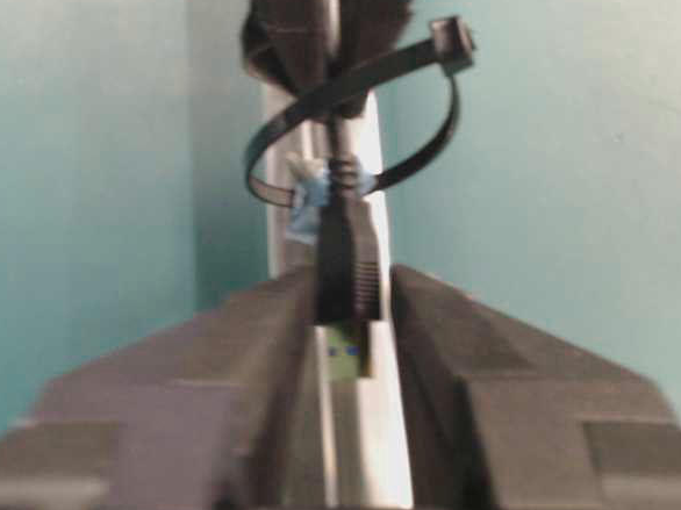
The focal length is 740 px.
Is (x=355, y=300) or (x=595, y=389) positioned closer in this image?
(x=595, y=389)

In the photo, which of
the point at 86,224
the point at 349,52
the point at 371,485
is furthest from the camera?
the point at 86,224

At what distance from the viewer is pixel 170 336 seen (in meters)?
0.10

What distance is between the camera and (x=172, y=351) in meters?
0.09

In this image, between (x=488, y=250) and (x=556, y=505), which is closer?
(x=556, y=505)

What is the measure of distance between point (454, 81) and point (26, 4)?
15.5 centimetres

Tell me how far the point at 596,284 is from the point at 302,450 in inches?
4.08

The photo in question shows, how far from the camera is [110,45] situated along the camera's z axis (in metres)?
0.23

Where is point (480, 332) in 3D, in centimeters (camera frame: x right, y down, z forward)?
(1.8, 1.0, 9.7)

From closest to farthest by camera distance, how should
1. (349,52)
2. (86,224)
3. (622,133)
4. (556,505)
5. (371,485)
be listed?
(556,505) → (349,52) → (371,485) → (86,224) → (622,133)

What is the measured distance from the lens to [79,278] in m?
0.21

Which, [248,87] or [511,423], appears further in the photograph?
[248,87]

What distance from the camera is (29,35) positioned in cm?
22.3

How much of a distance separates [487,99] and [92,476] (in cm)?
19.3

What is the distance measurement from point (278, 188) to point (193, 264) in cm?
4.5

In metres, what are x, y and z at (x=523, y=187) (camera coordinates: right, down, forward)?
(0.056, -0.021, 0.226)

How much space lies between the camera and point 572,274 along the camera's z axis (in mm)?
220

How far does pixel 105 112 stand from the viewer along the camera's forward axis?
0.22 metres

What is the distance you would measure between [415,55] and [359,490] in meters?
0.10

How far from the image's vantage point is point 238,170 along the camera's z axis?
0.717 feet

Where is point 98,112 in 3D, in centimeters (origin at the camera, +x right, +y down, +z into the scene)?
(-7.2, -4.3, 21.9)

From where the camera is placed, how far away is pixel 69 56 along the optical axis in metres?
0.22

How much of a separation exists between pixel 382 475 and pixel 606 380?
0.340ft
